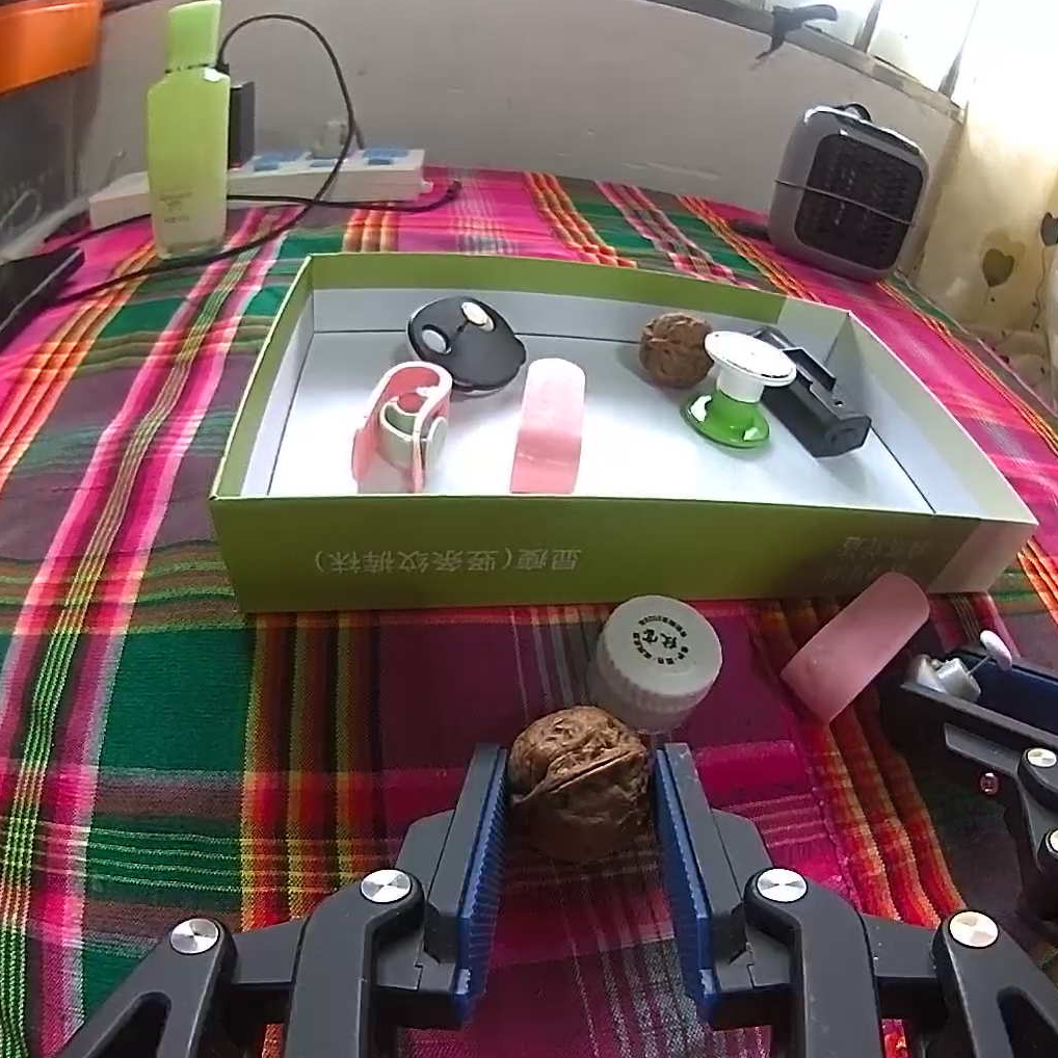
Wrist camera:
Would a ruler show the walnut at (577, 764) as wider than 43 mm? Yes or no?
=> No.
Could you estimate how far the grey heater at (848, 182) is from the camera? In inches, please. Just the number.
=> 14.7
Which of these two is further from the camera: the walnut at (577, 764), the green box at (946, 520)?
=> green box
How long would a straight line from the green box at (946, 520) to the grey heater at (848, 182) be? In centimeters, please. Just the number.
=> 37.0
